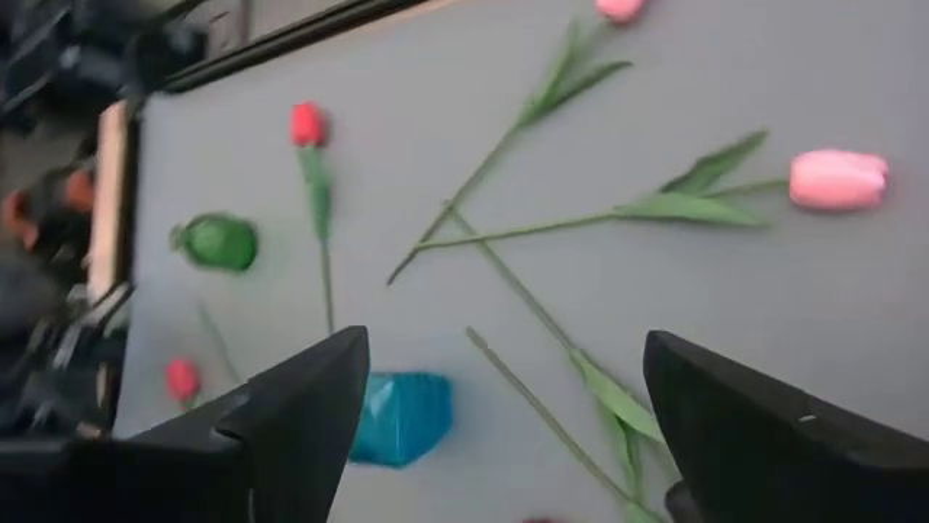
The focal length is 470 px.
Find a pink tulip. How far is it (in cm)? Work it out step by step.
Pixel: (838, 179)
Edges: (839, 150), (839, 209)
Apparent size = 209 − 150 = 59 px
True size ≈ 3.6 cm
Distance = focal length × true size / apparent size = 470 × 3.6 / 59 = 28.7 cm
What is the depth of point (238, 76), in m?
0.605
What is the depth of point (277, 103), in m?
0.562
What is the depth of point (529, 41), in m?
0.403
